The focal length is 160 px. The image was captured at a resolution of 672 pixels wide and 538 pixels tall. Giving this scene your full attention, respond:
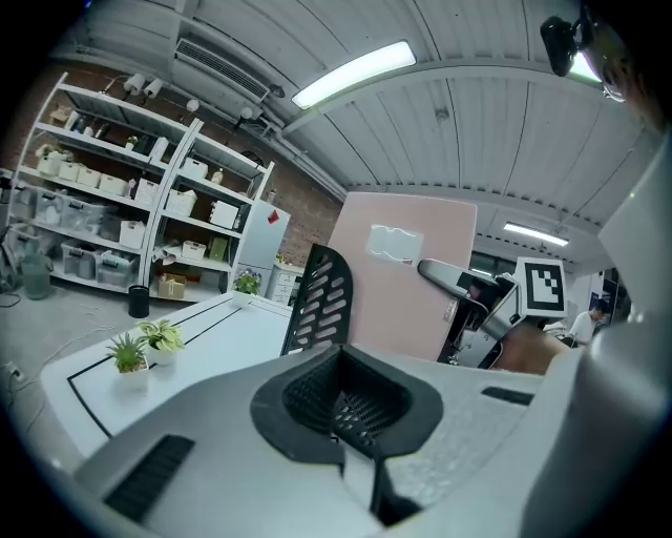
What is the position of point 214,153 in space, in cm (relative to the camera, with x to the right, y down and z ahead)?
(-152.3, -140.9, 140.3)

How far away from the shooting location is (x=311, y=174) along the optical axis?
109.66 inches

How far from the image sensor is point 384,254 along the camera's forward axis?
0.256 meters

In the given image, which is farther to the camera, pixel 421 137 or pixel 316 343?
pixel 421 137

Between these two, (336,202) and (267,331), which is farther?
(336,202)

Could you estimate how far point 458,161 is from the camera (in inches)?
65.28

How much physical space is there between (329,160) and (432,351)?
3.477 metres

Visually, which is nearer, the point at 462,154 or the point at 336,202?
the point at 462,154

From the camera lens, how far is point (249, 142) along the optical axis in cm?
192.4

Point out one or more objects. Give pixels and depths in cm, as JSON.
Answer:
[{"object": "folder", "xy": [404, 283], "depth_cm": 23.3}, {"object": "holder", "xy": [320, 301], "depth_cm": 26.6}]

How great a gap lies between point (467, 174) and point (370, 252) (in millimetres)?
2810

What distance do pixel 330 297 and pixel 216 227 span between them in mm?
1913

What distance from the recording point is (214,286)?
82.15 inches

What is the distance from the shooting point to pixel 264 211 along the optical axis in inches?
75.15

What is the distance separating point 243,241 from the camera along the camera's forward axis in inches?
69.18

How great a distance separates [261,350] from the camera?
15.40 inches

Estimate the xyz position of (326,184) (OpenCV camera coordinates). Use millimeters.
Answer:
(-255, -1739, 3063)

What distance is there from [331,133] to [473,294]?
2878mm
